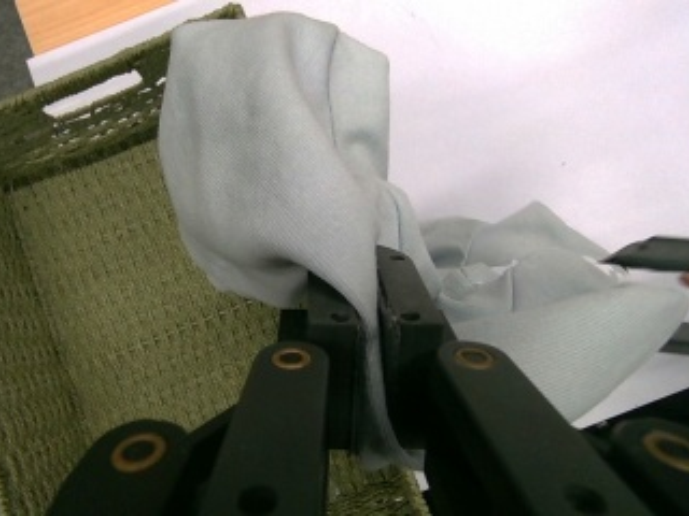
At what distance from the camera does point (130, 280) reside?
399mm

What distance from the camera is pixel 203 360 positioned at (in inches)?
15.64

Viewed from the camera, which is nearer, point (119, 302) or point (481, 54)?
point (119, 302)

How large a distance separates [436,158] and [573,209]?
0.13m

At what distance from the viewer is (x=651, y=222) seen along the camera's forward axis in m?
0.43

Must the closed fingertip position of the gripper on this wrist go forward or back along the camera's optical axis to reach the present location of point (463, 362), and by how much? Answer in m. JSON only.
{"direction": "back", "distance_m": 0.040}

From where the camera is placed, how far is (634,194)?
43.5 cm

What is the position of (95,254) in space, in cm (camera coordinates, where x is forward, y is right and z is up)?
(39.9, -22.1, 0.3)

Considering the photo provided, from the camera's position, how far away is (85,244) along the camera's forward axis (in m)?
0.40

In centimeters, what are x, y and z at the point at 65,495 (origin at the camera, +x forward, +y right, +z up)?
(4.8, -3.0, -2.6)

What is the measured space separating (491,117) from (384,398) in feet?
1.30

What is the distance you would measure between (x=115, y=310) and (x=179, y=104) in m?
0.33

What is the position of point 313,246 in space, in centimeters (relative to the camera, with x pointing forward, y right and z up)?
(9.3, -0.6, 0.2)

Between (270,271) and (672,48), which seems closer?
(270,271)

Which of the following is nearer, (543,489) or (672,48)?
(543,489)

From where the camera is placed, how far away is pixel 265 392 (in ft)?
0.21

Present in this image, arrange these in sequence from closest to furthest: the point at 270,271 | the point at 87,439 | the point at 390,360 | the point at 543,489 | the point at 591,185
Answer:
the point at 543,489 < the point at 390,360 < the point at 270,271 < the point at 87,439 < the point at 591,185

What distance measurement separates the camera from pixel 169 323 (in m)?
0.40

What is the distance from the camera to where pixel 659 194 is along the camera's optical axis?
1.431 feet

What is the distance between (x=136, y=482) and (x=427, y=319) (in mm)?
51

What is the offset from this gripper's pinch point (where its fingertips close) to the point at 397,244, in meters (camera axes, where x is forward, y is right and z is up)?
(0.036, 0.016, 0.012)

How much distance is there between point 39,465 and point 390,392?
0.35 meters

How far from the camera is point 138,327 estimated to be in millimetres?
397

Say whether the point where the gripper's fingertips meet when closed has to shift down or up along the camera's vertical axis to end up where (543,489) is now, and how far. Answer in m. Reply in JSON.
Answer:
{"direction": "down", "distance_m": 0.016}

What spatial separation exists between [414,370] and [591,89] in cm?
44.9

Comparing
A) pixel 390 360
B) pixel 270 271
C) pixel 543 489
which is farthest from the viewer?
pixel 270 271

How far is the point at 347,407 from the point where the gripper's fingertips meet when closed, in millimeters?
35
